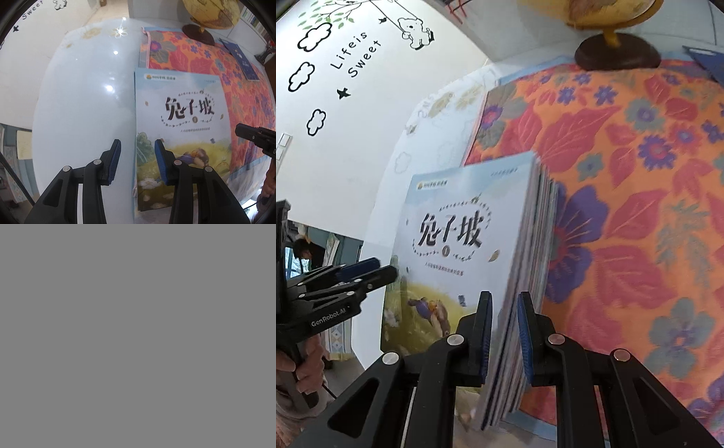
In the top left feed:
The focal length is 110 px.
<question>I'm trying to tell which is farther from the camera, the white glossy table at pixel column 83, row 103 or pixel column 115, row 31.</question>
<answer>Pixel column 115, row 31, I'd say.</answer>
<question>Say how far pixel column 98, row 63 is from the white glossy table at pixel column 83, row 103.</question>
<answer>~4.6 in</answer>
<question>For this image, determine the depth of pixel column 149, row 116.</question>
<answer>About 5.6 in.</answer>
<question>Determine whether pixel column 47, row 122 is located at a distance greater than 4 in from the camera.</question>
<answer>Yes.</answer>
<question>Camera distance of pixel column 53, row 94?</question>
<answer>Roughly 9.5 in.</answer>
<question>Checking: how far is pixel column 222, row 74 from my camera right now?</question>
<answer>8.6 in or so.</answer>
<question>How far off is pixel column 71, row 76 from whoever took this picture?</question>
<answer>Its depth is about 9.8 in.</answer>
